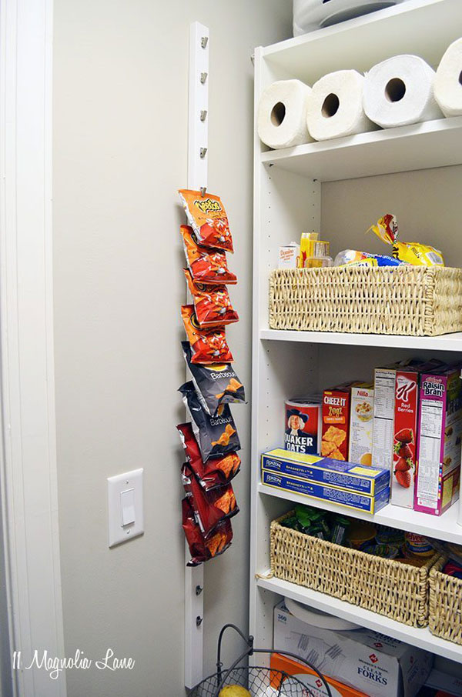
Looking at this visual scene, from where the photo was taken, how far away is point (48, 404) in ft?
2.68

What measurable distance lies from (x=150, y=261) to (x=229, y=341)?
0.96 feet

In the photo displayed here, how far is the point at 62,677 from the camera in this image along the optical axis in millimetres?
855

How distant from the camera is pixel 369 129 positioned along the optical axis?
3.37 feet

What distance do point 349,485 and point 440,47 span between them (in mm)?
920

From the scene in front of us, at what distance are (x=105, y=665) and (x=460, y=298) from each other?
1.00m

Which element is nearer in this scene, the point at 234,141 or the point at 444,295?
the point at 444,295

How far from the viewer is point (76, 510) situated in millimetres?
888

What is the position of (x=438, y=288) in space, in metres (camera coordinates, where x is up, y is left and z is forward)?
(0.11, -0.39, 0.96)

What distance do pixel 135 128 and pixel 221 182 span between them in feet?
0.84

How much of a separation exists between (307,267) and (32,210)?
0.63 m

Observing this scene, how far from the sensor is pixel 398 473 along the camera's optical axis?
1042 millimetres

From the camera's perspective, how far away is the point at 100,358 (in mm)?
914

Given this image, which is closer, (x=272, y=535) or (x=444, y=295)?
(x=444, y=295)

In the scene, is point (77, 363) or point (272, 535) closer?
point (77, 363)

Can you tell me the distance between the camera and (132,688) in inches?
39.5

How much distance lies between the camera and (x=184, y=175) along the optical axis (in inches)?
41.6

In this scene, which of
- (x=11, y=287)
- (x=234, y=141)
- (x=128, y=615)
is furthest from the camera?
(x=234, y=141)

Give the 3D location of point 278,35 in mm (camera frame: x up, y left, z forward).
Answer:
(807, -122, 1316)

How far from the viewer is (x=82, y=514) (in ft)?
2.95

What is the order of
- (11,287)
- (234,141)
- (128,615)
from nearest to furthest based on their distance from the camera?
(11,287), (128,615), (234,141)

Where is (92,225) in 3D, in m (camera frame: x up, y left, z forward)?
(0.21, 0.24, 0.88)

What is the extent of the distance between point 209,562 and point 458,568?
0.53 meters
